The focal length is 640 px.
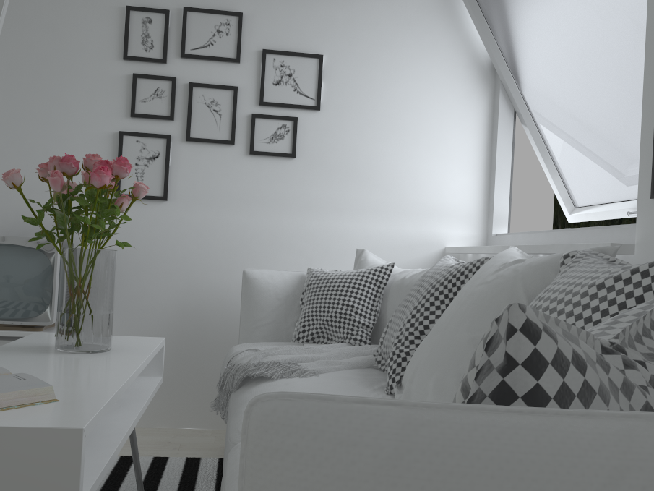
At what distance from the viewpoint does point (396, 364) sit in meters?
1.87

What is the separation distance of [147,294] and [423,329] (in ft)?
5.09

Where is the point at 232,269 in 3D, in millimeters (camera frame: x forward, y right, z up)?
(3022, -447, -113)

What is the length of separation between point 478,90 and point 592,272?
2.22m

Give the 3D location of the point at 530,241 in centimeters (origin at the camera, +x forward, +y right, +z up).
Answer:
(270, 86, 2)

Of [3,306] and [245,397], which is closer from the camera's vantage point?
[245,397]

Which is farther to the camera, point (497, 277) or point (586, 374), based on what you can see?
point (497, 277)

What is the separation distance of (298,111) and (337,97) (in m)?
0.20

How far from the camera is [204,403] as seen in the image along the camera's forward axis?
9.84 ft

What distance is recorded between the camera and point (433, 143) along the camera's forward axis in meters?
3.16

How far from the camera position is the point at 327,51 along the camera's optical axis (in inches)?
122

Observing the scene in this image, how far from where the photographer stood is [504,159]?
10.3ft

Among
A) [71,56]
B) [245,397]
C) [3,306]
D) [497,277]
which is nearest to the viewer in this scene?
[497,277]

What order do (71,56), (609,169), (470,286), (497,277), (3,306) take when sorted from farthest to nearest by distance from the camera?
(71,56) → (609,169) → (3,306) → (470,286) → (497,277)

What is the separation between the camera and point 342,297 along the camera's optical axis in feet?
8.29

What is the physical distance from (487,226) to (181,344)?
1.59 meters

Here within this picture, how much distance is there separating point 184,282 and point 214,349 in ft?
1.13

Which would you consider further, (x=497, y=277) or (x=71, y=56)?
(x=71, y=56)

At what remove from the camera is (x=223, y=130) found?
9.89ft

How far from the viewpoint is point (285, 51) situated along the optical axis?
305 cm

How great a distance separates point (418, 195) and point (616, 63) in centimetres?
108

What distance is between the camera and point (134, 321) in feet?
9.71

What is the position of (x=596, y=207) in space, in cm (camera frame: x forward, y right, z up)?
(291, 122, 17)
